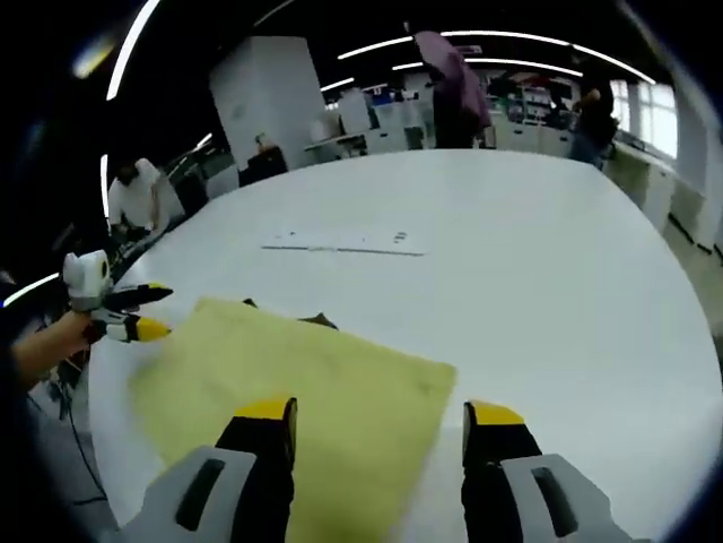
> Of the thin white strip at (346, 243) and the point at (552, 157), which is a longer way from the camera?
Probably the point at (552, 157).
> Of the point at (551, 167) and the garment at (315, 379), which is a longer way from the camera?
Probably the point at (551, 167).
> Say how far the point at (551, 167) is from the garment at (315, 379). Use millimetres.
Straight line: 672 mm.
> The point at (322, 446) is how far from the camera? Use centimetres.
13.3 cm from the camera.
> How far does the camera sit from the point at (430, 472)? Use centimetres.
It's roughly 11.2 cm from the lens.
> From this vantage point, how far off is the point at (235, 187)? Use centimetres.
Looks like 130.5 cm.
